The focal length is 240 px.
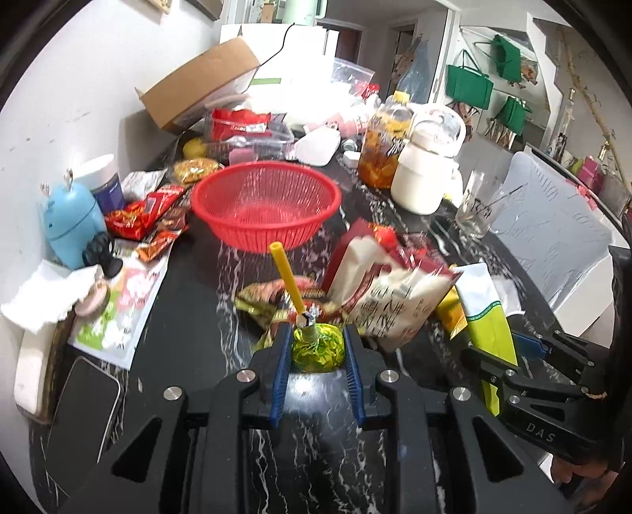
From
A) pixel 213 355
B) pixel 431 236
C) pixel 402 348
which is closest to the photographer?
pixel 213 355

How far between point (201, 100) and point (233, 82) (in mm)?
74

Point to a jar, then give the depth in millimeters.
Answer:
(383, 146), 390 millimeters

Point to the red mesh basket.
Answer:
(266, 204)

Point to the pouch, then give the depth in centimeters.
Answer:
(488, 316), 15.3 centimeters

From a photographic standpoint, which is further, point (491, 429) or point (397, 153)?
point (397, 153)

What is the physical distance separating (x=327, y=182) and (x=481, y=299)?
234 mm

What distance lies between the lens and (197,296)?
8.64 inches

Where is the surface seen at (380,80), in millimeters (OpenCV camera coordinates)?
(853, -2426, 2364)

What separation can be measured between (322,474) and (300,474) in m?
0.016

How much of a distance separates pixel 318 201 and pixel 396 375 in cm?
27.6

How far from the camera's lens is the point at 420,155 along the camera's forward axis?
1.076 feet

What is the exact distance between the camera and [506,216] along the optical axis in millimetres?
565

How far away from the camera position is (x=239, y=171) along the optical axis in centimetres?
31.7

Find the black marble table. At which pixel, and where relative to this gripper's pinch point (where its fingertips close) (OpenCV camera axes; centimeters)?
[190, 324], offset (-11.4, 1.8, 6.6)

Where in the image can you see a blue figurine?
(73, 222)

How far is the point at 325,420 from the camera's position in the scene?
15.6 cm

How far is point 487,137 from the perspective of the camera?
67.44 inches

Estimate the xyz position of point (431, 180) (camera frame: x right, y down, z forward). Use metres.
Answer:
(0.190, -0.141, 0.343)

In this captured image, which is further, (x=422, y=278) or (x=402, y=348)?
(x=402, y=348)

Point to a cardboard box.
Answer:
(198, 83)

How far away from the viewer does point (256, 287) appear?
0.652ft

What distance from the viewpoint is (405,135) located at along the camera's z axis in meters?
0.373
